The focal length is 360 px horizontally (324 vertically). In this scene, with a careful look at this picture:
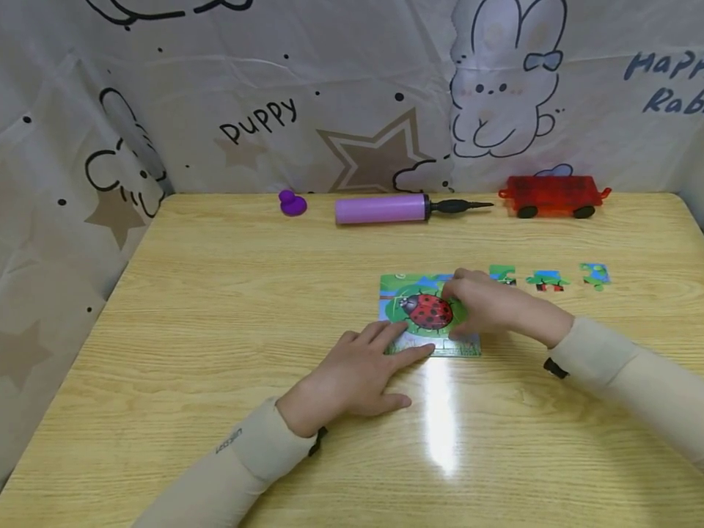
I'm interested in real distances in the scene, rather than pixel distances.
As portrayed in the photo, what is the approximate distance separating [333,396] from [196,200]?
547 mm

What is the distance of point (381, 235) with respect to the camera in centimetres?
64.8

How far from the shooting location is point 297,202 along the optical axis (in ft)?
2.278

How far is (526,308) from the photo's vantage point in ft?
1.295

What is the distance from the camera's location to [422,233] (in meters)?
0.640

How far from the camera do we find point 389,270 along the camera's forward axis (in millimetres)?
597

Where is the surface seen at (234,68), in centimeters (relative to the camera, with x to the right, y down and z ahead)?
(-16.6, -31.1, 54.3)

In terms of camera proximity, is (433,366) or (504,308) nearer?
(504,308)

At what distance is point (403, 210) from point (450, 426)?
14.89 inches

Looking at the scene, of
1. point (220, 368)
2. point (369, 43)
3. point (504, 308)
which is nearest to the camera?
point (504, 308)

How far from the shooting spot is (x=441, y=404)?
1.516 feet

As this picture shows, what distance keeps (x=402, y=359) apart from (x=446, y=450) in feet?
0.431

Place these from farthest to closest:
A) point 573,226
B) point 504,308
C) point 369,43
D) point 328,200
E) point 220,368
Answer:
1. point 328,200
2. point 573,226
3. point 220,368
4. point 369,43
5. point 504,308

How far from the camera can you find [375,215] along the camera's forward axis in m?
0.632

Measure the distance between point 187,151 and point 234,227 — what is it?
0.168 m

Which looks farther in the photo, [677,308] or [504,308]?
[677,308]

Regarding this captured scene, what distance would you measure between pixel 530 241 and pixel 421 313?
24.6 cm

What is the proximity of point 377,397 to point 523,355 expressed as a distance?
228 mm

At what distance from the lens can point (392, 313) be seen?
0.548 meters

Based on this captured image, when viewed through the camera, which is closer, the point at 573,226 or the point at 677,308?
the point at 677,308

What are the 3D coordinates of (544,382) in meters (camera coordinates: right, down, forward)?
(0.260, 0.178, 0.458)

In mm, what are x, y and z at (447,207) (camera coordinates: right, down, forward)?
(174, -114, 641)

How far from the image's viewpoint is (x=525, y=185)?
620 millimetres
